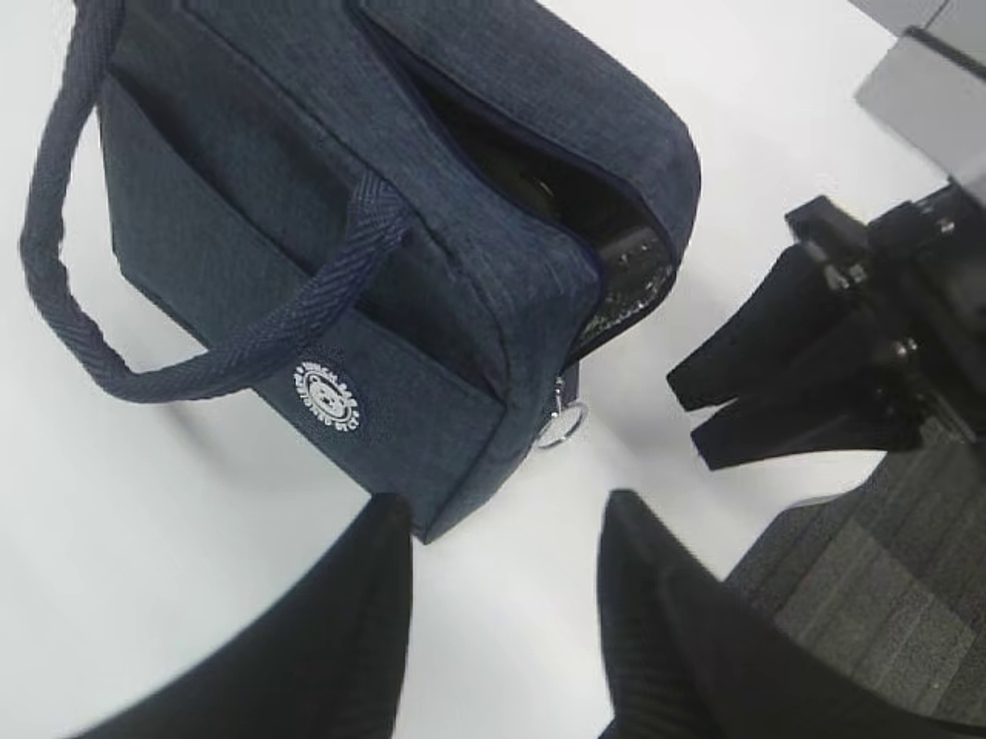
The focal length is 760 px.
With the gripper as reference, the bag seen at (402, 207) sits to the left.
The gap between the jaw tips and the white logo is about 209 millimeters.
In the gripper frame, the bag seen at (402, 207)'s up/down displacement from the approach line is 35 millimeters up.
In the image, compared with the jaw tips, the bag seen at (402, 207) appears higher.
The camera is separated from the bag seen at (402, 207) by 217 millimeters.
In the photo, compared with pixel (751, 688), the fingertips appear higher.
